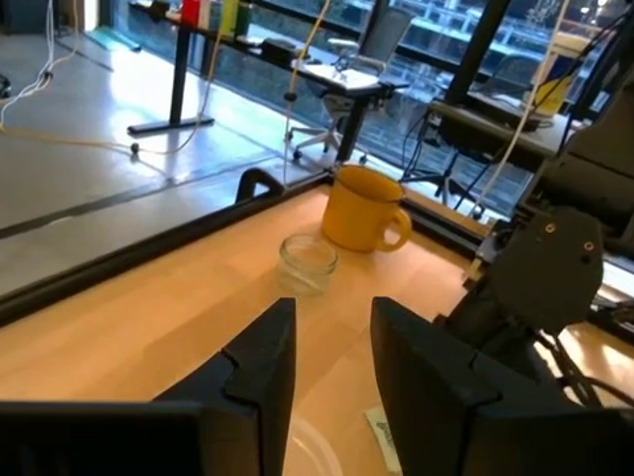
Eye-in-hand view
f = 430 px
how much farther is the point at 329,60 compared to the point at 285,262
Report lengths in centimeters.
187.7 cm.

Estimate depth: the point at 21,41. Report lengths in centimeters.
380.5 cm.

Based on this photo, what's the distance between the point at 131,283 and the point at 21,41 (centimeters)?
463.0 cm.

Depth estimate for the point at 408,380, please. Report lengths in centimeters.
8.1 cm.

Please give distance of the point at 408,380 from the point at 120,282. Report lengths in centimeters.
43.7 cm.

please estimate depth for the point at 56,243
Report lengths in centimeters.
175.6 cm.

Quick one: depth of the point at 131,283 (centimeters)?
45.5 cm.

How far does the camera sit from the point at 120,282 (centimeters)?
45.2 cm.

